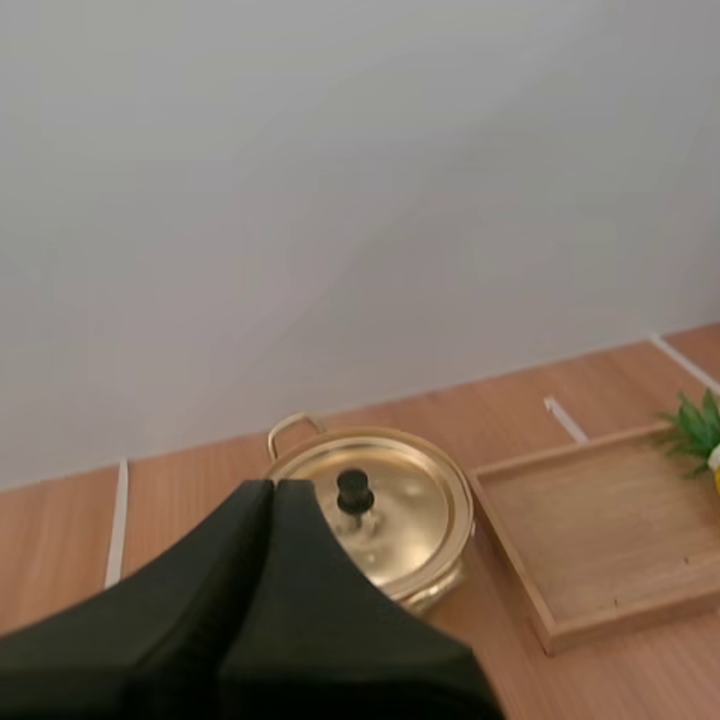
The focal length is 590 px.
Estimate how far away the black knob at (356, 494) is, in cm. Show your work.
Physical size ≈ 3.4 cm
Edge pixels: (356, 468), (356, 515)
Size in the image = 515 - 468 = 47 px
Depth = focal length * physical size / size in the image = 590 * 3.4 / 47 = 42.7 cm
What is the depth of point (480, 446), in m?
0.571
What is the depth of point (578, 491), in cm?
49.8
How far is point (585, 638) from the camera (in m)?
0.394
